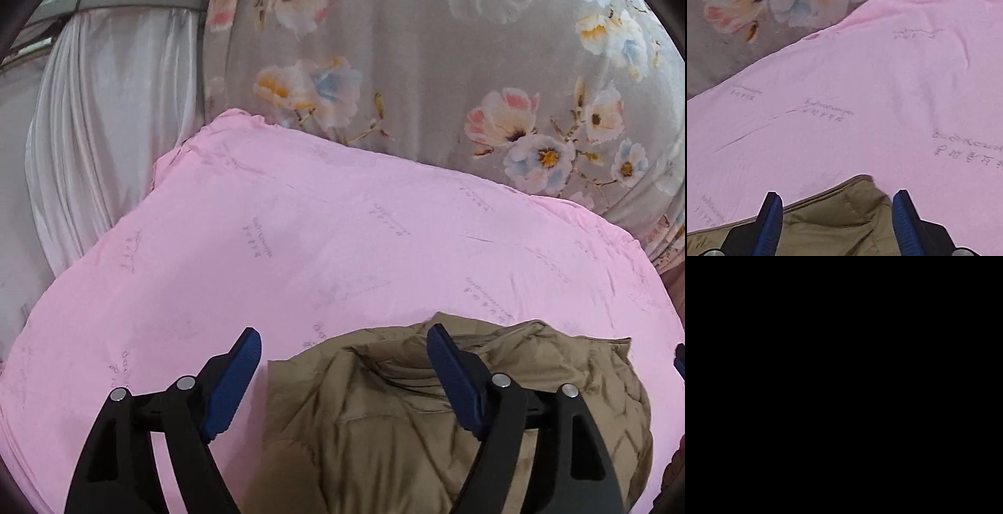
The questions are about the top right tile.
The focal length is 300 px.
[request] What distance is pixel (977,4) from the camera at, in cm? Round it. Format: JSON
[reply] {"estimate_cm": 49}
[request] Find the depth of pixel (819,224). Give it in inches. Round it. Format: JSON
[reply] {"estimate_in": 9}
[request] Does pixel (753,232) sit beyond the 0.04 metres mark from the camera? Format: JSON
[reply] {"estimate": true}
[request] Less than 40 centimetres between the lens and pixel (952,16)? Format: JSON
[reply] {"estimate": false}
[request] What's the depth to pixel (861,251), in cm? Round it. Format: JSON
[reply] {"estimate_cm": 20}
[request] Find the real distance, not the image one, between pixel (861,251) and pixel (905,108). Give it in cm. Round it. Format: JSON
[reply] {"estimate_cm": 21}
